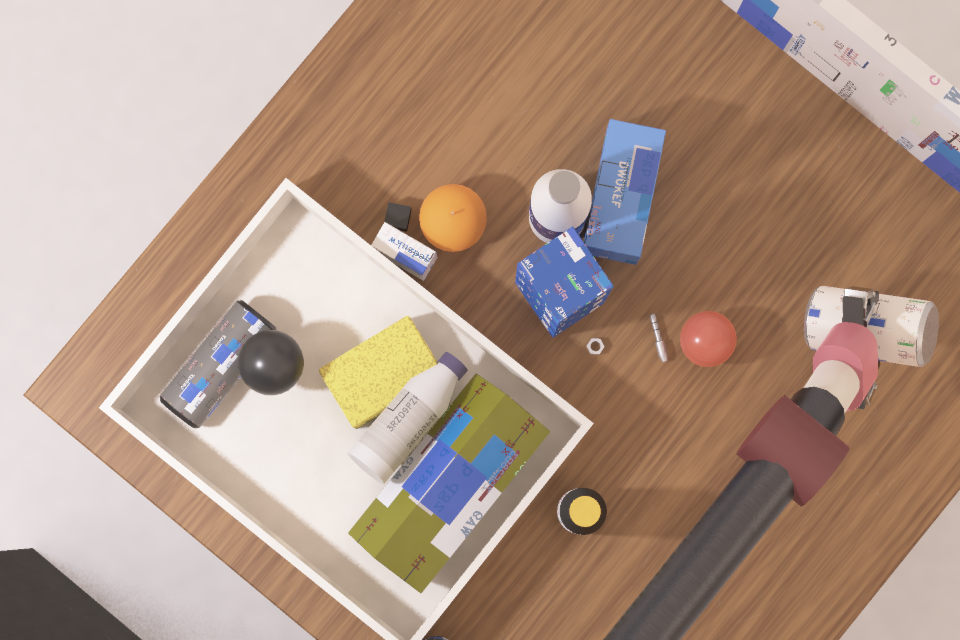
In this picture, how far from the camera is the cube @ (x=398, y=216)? approximately 2.44 meters
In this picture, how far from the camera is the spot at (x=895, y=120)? approximately 2.40 meters
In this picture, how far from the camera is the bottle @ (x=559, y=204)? approximately 2.25 meters
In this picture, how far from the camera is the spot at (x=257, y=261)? approximately 2.45 meters
